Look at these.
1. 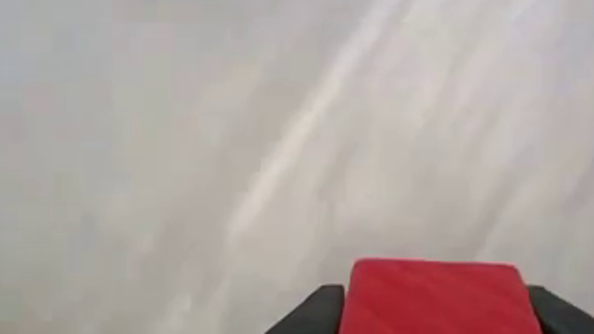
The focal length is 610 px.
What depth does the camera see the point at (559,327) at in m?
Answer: 0.081 metres.
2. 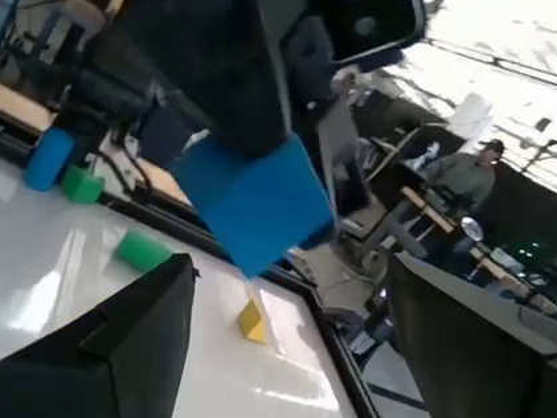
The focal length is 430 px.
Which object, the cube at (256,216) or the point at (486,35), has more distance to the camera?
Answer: The point at (486,35).
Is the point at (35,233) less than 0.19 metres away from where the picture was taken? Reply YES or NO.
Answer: NO.
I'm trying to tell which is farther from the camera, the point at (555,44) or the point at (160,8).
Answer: The point at (555,44).
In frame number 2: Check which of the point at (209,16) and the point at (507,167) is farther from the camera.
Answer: The point at (507,167).
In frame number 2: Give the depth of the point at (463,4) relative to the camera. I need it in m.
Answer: 4.122 metres.
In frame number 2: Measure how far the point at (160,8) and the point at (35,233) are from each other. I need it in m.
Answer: 0.309 metres.
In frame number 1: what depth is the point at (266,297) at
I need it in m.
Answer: 0.203 metres.
